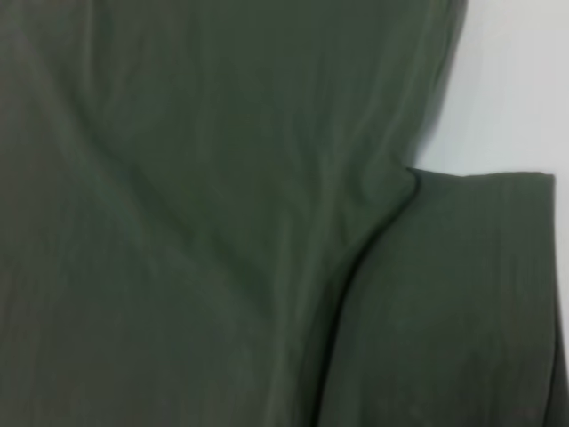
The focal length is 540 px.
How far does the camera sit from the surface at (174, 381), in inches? 10.1 in
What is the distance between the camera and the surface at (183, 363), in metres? 0.256 m
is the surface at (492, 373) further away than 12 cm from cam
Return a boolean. true
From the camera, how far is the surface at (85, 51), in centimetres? 38.4 cm
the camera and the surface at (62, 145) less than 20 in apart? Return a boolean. true
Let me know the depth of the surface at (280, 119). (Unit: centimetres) 28.5 cm
